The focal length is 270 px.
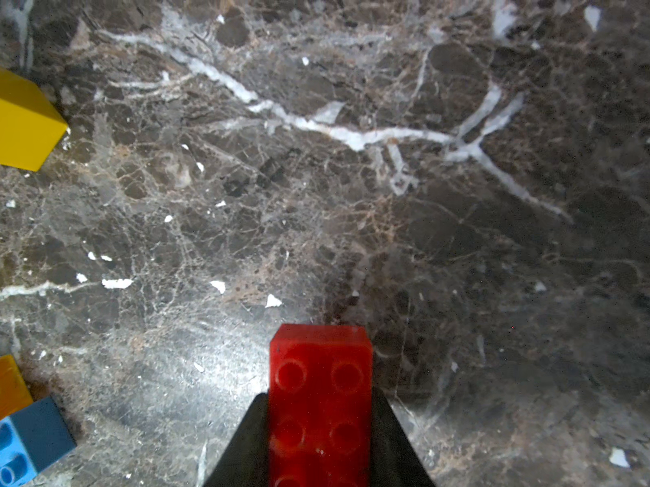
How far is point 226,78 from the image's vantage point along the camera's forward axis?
0.425ft

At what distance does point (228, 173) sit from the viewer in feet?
0.427

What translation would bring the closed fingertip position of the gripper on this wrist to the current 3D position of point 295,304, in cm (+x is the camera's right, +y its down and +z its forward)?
(-1.1, -2.6, 3.3)

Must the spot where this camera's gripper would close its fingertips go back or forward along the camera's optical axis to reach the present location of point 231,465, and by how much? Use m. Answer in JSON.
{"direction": "back", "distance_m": 0.032}

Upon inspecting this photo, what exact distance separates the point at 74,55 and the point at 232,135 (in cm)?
9.9

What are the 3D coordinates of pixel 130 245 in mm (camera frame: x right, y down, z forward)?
(-101, 1, 138)

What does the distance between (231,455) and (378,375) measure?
7.4cm

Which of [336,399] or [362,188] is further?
[362,188]

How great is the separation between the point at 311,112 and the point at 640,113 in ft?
0.409

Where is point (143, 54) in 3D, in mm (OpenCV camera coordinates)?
(-91, -88, 135)

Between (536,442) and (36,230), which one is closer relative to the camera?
(536,442)

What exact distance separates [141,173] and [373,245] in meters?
0.120

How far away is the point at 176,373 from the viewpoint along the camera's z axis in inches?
5.34

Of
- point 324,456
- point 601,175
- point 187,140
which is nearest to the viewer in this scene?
point 324,456

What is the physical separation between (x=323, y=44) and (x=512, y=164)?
0.093 meters

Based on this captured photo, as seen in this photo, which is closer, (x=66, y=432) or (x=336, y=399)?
(x=336, y=399)

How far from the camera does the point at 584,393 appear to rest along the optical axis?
0.363 ft

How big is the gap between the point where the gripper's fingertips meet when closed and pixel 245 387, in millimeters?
53

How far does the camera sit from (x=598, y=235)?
0.359ft

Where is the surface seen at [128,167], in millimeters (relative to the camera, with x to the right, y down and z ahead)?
(-101, -36, 138)

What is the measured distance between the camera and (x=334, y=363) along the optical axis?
81mm

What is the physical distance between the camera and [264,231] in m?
0.128

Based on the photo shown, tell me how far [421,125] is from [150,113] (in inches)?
5.13

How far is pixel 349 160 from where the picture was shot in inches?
4.80

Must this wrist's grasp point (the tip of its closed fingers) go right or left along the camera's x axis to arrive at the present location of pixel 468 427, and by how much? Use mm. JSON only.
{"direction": "right", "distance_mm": 64}

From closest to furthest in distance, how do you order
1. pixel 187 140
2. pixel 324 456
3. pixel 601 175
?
pixel 324 456
pixel 601 175
pixel 187 140

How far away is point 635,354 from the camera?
0.355 ft
